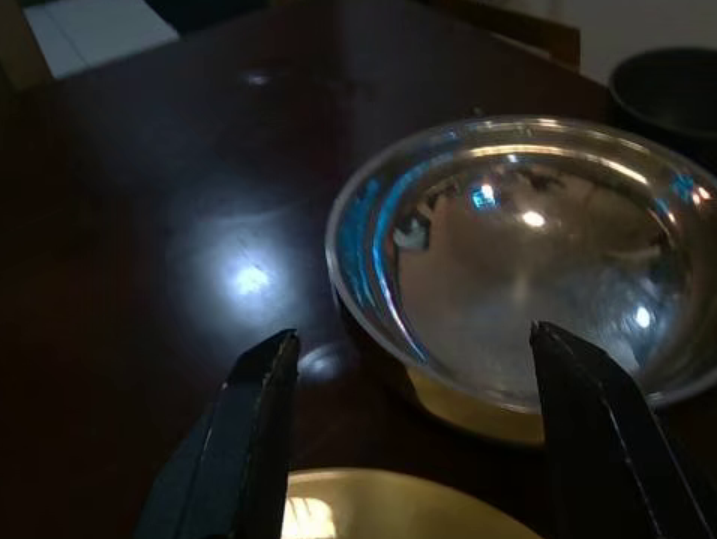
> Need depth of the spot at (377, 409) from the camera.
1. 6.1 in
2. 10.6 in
2
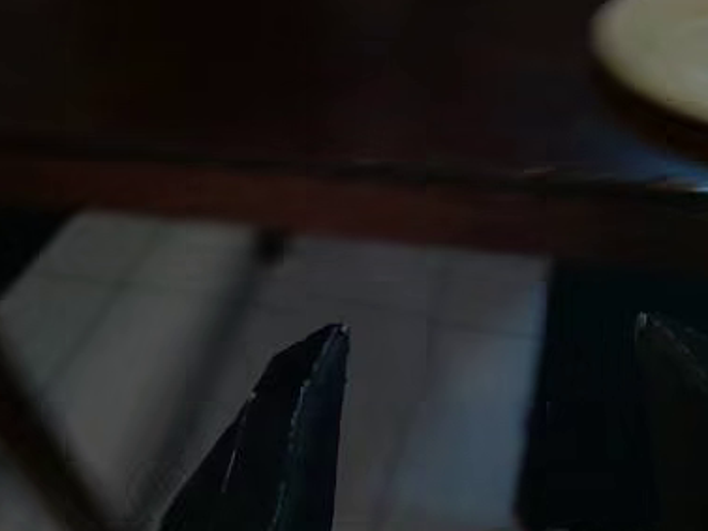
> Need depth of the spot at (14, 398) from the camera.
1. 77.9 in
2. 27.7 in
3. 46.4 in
2
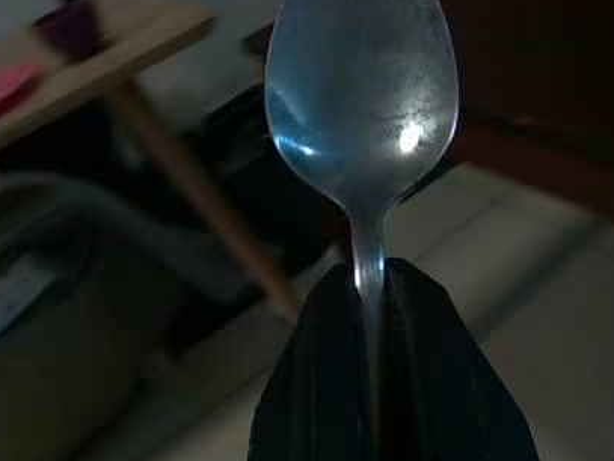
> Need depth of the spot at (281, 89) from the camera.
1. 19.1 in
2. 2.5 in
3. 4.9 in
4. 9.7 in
3
